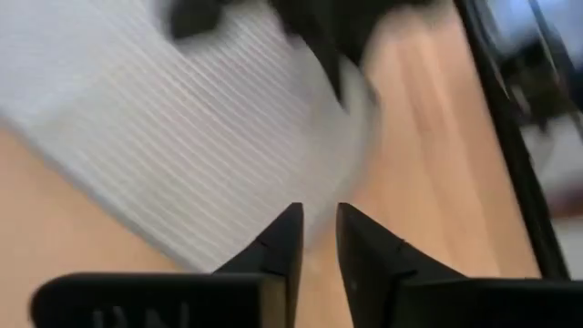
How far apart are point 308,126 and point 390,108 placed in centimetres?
8.2

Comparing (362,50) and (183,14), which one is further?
(362,50)

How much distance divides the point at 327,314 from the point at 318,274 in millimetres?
27

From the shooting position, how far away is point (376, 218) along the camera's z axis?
231mm

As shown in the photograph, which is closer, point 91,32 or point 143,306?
point 143,306

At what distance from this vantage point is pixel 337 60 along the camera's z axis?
7.26 inches

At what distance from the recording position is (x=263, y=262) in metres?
0.063

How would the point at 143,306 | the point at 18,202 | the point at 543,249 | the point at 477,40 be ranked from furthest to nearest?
the point at 477,40 → the point at 543,249 → the point at 18,202 → the point at 143,306

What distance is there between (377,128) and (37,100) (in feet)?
0.813

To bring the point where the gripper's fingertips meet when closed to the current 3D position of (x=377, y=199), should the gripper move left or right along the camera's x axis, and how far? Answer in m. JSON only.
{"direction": "right", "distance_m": 0.056}

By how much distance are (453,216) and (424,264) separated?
217 mm

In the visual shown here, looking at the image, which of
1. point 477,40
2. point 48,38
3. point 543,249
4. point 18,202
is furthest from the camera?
point 477,40

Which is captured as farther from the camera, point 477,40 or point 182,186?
point 477,40

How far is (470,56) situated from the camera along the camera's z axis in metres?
0.312

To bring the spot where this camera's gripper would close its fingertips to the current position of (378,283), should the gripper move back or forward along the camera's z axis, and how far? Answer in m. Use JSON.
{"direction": "back", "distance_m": 0.044}

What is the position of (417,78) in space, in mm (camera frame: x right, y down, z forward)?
(119, -85, 283)

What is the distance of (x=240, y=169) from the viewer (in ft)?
0.699

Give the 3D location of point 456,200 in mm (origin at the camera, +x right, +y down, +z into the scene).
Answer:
(142, 30, 256)

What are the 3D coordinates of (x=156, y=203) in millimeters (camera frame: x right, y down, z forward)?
(-90, 24, 192)

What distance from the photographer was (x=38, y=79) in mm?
194

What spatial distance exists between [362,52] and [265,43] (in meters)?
0.099

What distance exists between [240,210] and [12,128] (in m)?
0.150

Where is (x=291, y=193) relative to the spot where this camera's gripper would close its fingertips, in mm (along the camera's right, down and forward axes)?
(-12, 1, 109)

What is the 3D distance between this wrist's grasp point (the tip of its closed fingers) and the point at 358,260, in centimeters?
3.3

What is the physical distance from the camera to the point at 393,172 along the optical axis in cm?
24.6

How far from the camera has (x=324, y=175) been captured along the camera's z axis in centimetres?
22.9

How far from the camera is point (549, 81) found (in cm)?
25.9
